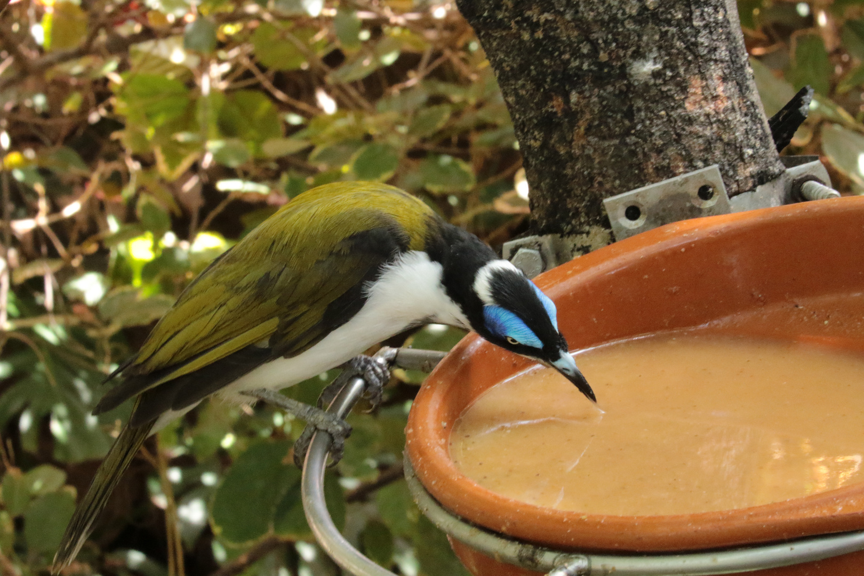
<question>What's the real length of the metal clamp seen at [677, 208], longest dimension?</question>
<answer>13.7 centimeters.</answer>
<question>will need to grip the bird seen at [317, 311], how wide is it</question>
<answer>7.2 centimeters.</answer>
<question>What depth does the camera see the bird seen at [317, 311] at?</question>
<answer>53.5 centimeters.</answer>
